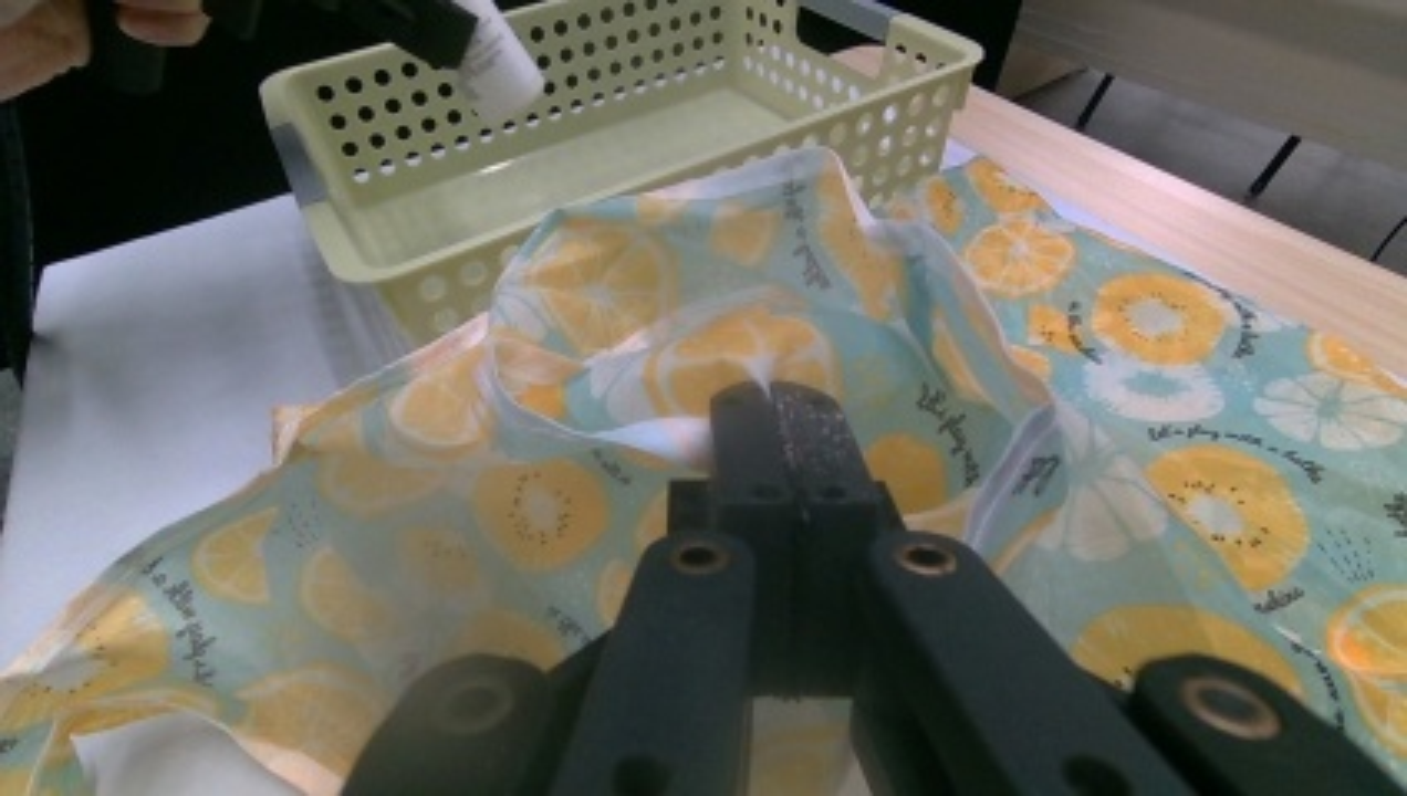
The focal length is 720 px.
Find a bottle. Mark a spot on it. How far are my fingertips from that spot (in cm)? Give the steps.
Where the fingertips would meet: at (759, 439), depth: about 11.2 cm
Bottle: at (499, 74), depth: about 27.3 cm
Ahead = object depth - fingertip depth = 27.3 - 11.2 = 16.1 cm
Right of the fingertips: about -8.6 cm
Down from the fingertips: about -12.9 cm
Straight-line distance = sqrt(ahead^2 + right^2 + down^2) = sqrt(16.1^2 + (-8.6)^2 + (-12.9)^2) = 22.4 cm
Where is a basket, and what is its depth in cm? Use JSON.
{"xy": [691, 91], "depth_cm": 48.3}
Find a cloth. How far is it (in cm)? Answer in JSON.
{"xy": [1179, 406], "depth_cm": 26.3}
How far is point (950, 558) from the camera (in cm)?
7.0
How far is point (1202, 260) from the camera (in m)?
0.368
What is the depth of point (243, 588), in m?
0.195
